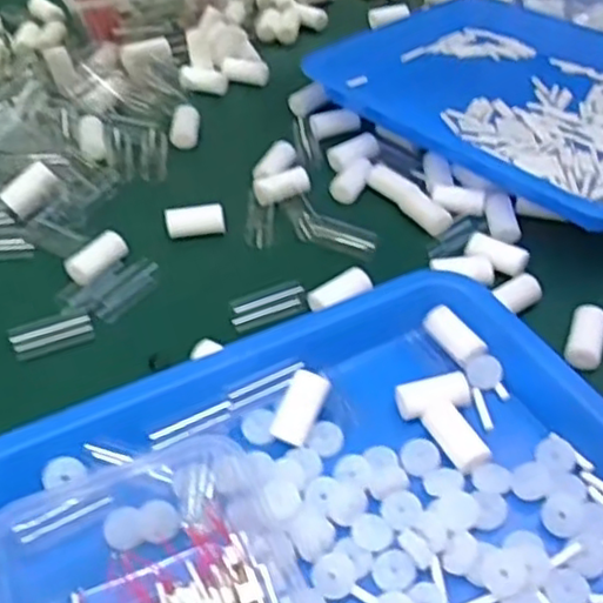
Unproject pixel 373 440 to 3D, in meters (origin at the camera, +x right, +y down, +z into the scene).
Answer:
(0.041, 0.079, 0.426)

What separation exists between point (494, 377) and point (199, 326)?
0.659ft

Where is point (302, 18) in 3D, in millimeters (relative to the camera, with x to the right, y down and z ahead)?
(2, -298, 809)

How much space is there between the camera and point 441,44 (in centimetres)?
74.6

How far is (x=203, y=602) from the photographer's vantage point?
34.6 centimetres

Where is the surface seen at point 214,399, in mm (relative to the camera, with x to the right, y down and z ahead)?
(-51, 57, 445)

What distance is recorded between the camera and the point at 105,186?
611 mm

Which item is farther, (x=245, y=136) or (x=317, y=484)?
(x=245, y=136)

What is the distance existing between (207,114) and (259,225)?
0.641 feet

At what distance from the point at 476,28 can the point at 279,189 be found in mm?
329

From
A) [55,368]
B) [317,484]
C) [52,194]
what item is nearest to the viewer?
[317,484]

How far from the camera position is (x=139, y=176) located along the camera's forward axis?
0.622m

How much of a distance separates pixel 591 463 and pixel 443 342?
11.5cm

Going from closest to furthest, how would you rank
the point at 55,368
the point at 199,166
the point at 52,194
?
1. the point at 55,368
2. the point at 52,194
3. the point at 199,166

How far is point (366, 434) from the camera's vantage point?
16.89 inches

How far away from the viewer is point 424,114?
651 mm

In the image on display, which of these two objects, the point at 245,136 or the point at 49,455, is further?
the point at 245,136

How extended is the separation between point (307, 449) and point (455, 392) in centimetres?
9.3

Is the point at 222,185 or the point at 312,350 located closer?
the point at 312,350

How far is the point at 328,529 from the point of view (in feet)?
1.240

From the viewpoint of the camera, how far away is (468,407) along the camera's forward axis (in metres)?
0.436

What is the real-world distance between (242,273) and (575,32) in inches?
17.50

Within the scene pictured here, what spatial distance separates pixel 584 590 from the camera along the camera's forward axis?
351mm
